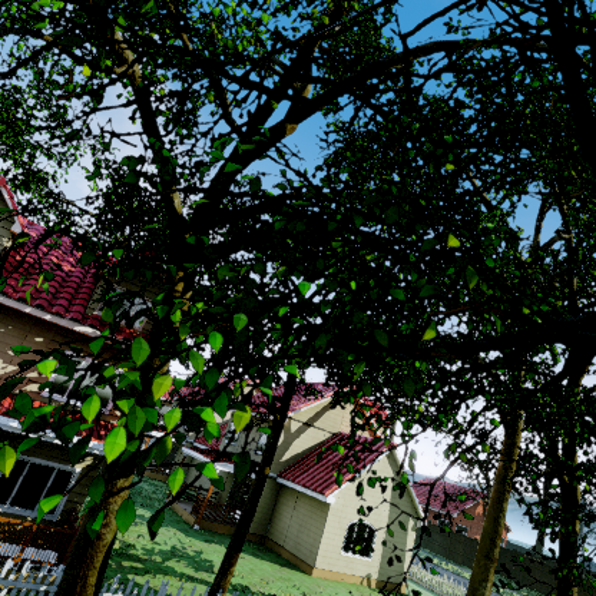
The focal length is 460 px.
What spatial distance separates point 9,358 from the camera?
48.8ft

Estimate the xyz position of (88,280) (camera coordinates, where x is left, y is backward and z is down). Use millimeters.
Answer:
(7433, -17550, -817)

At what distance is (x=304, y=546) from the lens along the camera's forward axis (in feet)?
80.0

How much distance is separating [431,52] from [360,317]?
425 inches

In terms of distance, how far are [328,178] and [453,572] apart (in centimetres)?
4321

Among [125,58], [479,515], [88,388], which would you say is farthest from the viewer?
[479,515]

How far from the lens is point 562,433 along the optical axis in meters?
12.0

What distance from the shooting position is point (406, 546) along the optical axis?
25.9 m

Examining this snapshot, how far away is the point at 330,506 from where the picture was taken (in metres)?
24.0

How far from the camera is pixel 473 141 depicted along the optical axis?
436 inches

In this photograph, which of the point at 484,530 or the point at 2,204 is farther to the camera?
the point at 484,530

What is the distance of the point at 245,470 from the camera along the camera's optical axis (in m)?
3.00

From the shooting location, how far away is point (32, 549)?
48.2ft

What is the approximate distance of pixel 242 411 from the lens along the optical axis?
273cm

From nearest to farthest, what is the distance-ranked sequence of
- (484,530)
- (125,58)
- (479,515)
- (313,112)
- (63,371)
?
(63,371) < (125,58) < (313,112) < (484,530) < (479,515)

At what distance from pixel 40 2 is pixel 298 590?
21812 mm

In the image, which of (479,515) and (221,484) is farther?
(479,515)

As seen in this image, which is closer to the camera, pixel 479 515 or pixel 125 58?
pixel 125 58

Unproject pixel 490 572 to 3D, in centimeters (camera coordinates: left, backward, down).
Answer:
(-996, -2437, 1368)

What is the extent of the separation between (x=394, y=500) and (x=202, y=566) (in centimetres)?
1086

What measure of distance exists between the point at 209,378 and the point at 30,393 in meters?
14.4

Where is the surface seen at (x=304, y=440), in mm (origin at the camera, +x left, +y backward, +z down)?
(-634, -29258, 8348)

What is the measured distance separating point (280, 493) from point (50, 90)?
23848 mm
